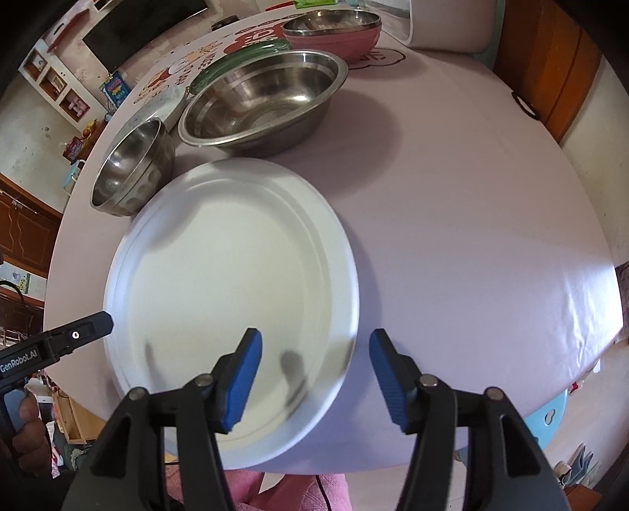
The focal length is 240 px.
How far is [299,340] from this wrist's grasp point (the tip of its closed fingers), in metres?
0.02

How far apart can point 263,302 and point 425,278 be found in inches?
4.06

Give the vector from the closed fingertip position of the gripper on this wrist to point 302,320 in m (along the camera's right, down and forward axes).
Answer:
(-0.009, -0.007, 0.014)

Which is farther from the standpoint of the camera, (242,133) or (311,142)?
(311,142)

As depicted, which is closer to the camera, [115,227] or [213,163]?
[213,163]

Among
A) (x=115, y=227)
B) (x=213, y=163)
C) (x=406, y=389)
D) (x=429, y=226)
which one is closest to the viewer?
(x=406, y=389)

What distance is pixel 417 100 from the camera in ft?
0.59

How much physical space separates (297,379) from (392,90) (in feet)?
0.91

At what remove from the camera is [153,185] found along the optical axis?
186 millimetres

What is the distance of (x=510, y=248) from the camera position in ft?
0.42

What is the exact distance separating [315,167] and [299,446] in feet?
0.65

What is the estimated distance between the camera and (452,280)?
5.24 inches

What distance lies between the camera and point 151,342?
0.529 ft

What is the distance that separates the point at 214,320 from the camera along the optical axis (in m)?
0.15

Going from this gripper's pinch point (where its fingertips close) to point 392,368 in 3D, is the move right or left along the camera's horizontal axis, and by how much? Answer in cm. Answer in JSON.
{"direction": "right", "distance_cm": 2.8}

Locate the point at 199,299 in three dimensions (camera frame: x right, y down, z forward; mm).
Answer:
(-86, 21, 162)

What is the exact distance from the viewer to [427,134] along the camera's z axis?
166mm

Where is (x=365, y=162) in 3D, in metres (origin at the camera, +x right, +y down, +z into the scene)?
(0.038, -0.083, 0.169)

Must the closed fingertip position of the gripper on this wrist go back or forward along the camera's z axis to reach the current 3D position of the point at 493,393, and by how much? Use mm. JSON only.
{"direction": "back", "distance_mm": 68}

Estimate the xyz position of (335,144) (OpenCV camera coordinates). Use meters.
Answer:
(0.016, -0.105, 0.179)

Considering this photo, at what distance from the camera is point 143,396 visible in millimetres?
61

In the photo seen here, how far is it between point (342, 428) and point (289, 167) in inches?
7.51

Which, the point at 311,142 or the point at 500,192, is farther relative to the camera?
the point at 311,142

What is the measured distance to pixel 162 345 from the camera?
0.16 meters

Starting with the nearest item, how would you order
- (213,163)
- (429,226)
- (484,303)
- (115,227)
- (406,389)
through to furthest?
(406,389)
(484,303)
(429,226)
(213,163)
(115,227)

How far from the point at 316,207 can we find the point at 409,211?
63 millimetres
